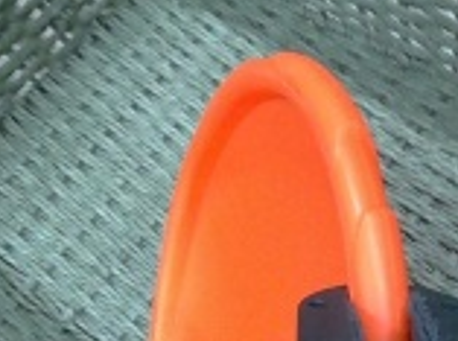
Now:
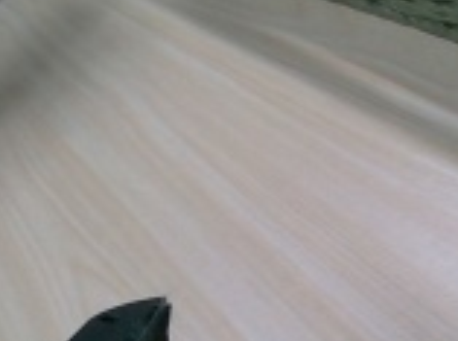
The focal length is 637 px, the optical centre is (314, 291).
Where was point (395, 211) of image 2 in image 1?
out of view
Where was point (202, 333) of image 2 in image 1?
out of view
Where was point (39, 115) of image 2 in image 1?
out of view
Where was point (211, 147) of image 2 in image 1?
out of view
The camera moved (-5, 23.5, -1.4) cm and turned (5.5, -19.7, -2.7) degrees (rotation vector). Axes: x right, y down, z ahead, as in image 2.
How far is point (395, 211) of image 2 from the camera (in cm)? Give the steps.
In image 1: out of view, so can't triangulate
Depth ≈ 22.8 cm
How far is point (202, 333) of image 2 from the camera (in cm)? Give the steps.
In image 1: out of view, so can't triangulate
Depth ≈ 24.4 cm
